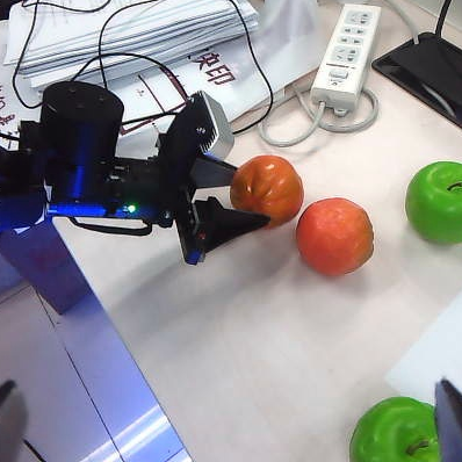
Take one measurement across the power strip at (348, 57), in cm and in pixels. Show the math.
True size ~ 5.9 cm
Edge pixels: (326, 50), (368, 64)
Size in pixels = sqrt((368 - 326)**2 + (64 - 50)**2) = 44 px
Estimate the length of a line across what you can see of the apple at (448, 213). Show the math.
True size ~ 8.0 cm
Edge pixels: (448, 161), (448, 243)
Size in pixels = 243 - 161 = 82 px
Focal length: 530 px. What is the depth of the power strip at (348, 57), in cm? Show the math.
Depth = focal length * true size / size in pixels = 530 * 5.9 / 44 = 71.1 cm
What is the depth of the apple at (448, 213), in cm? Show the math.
Depth = focal length * true size / size in pixels = 530 * 8.0 / 82 = 51.7 cm
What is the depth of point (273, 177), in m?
0.522
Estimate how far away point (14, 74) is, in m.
0.688
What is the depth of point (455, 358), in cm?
47.1
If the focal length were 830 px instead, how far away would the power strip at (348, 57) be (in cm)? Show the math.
Depth = focal length * true size / size in pixels = 830 * 5.9 / 44 = 111.3 cm
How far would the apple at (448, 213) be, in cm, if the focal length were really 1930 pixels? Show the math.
Depth = focal length * true size / size in pixels = 1930 * 8.0 / 82 = 188.3 cm
